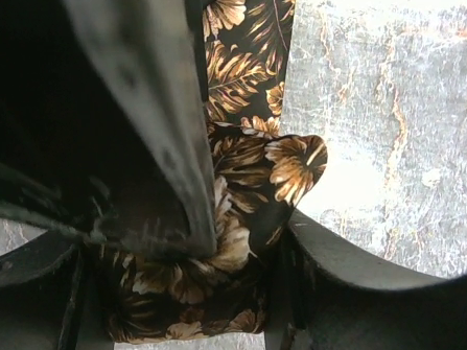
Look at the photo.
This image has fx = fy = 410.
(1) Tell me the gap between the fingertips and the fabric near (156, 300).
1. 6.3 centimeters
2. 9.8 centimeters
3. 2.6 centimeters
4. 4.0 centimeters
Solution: 1
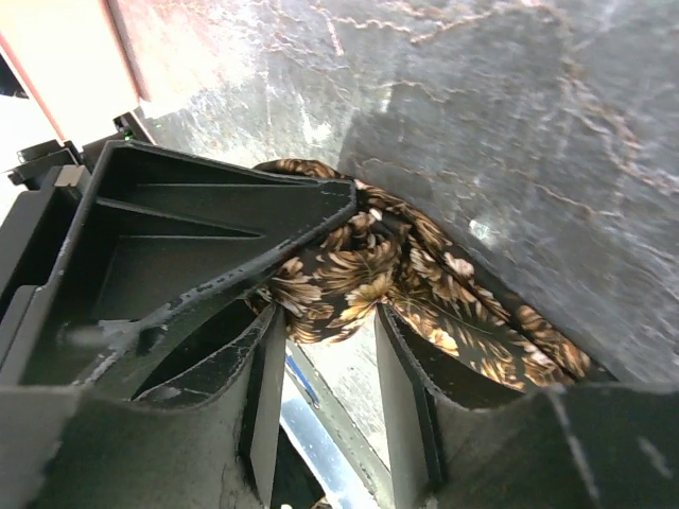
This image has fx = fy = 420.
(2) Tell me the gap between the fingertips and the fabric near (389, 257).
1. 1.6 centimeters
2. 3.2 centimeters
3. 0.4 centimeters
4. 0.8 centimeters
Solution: 2
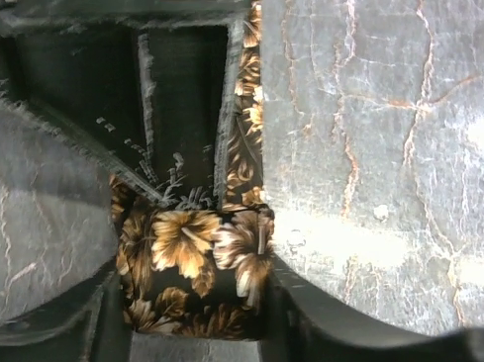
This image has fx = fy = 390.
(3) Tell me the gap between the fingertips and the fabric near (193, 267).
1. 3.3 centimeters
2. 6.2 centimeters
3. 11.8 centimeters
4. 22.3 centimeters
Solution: 1
